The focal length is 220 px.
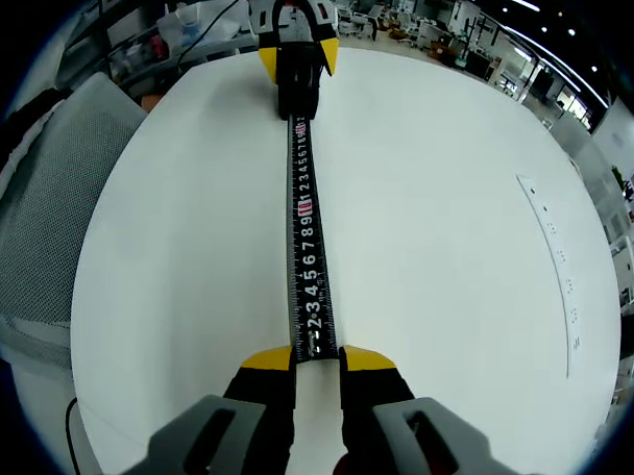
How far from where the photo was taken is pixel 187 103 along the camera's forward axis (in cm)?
26.1

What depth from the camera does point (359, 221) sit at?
0.546ft

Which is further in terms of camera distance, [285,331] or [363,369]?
[285,331]

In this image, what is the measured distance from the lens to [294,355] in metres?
0.100

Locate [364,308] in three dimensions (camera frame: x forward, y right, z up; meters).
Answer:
(0.137, 0.031, -0.047)

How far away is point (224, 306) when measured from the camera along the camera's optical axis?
0.135m

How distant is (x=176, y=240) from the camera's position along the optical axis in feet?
0.510

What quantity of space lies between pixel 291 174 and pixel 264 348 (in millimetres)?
134

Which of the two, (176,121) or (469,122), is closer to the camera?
(176,121)

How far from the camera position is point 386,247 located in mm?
157

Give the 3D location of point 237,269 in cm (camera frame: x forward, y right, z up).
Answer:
(14.7, -5.6, -2.2)

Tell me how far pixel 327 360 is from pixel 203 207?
0.500ft

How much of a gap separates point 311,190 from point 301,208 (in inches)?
0.71

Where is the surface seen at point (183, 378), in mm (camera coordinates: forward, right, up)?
(109, -94, -97)

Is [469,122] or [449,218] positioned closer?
[449,218]

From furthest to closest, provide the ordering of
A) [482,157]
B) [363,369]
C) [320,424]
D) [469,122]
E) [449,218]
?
[469,122] > [482,157] > [449,218] > [320,424] > [363,369]

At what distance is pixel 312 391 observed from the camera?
112mm

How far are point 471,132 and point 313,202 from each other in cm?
28.6

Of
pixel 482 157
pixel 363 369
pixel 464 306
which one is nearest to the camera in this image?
pixel 363 369

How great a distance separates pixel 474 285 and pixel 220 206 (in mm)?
221

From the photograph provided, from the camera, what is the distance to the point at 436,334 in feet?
0.421

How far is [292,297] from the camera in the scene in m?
0.131

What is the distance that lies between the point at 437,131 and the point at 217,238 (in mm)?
281
